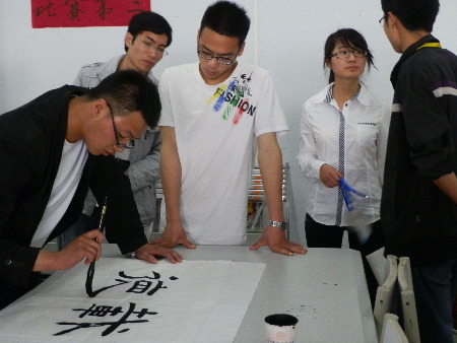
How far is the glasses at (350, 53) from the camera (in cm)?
252.5
